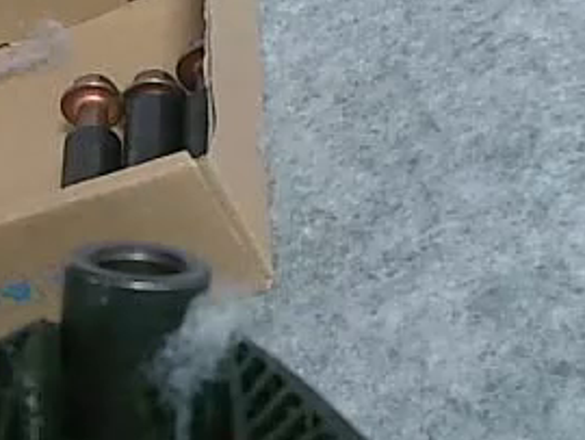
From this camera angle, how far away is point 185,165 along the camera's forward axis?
0.203 m

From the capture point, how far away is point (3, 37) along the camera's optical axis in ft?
1.189

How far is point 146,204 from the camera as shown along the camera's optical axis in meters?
0.213

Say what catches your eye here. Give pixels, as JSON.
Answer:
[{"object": "black sleeve", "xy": [131, 287]}]

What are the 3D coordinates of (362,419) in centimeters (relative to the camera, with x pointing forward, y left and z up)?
(20.9, -1.4, -4.1)

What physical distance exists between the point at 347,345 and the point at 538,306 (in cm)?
4.1

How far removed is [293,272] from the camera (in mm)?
240

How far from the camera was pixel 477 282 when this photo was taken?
221 mm

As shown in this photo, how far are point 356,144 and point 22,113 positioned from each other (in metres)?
0.132

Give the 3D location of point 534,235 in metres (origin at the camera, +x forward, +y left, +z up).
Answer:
(0.223, -0.053, -0.003)

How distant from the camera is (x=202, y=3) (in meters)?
0.332

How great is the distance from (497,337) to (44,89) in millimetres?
192

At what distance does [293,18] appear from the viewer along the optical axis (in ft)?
0.998

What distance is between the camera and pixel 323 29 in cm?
29.6

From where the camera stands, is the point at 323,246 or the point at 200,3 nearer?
the point at 323,246

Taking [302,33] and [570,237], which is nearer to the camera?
[570,237]
